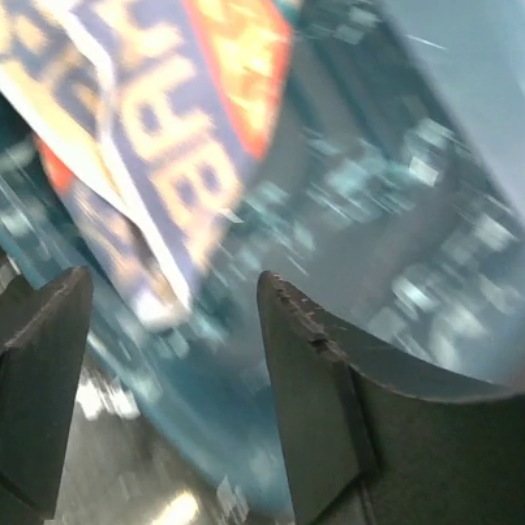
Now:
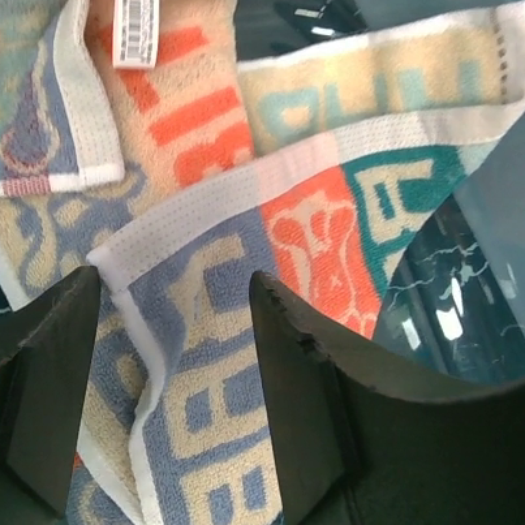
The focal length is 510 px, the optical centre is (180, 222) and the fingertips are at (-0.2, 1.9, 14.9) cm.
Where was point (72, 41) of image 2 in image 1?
out of view
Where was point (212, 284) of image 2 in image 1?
[136, 12]
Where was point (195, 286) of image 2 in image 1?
[123, 13]
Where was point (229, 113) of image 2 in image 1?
out of view
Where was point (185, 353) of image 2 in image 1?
[126, 66]
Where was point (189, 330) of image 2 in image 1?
[125, 46]
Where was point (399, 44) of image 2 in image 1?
out of view
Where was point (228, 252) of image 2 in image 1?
out of view
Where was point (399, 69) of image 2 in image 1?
out of view
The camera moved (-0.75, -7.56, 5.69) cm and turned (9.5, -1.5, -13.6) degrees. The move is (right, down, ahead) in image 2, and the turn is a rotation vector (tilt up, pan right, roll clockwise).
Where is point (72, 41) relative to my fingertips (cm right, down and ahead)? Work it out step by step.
Same point in image 1: out of view, so can't triangulate
Depth by eye ≈ 16.4 cm
Right of the camera = (x − centre x) × depth / focal length = (72 − 180) × 16.4 / 510 = -3.5 cm
Down from the camera = (y − centre y) × depth / focal length = (41 − 222) × 16.4 / 510 = -5.8 cm
From the fingertips = (right, down, depth) − fingertips = (-3.5, -5.8, 16.4) − (-0.2, 1.9, 14.9) = (-3.3, -7.7, 1.5) cm
Would the fingertips close on that exact spot? no
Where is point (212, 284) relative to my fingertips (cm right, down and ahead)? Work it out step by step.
Same point in image 1: (136, 12)
Lens distortion: small
With the camera's turn undone = (136, 12) rotated by (-9.5, 1.5, 13.6) degrees = (190, 102)
Parallax in y = 102 − 284 = -182 px
Pixels from centre = 102 − 222 = -120 px
Depth = (focal length × move down − pixels from centre × move ahead) / parallax = (510 × (-7.56) − (-120) × 5.69) / (-182) = (-3855.6 − (-682.8)) / (-182) = -3172.8 / (-182) = 17.4 cm
Right of the camera = (x − centre x) × depth / focal length = (212 − 180) × 17.4 / 510 = 1.1 cm
Down from the camera = (y − centre y) × depth / focal length = (284 − 222) × 17.4 / 510 = 2.1 cm
From the fingertips = (right, down, depth) − fingertips = (1.1, 2.1, 17.4) − (-0.2, 1.9, 14.9) = (1.3, 0.2, 2.5) cm
Would the fingertips close on that exact spot? no
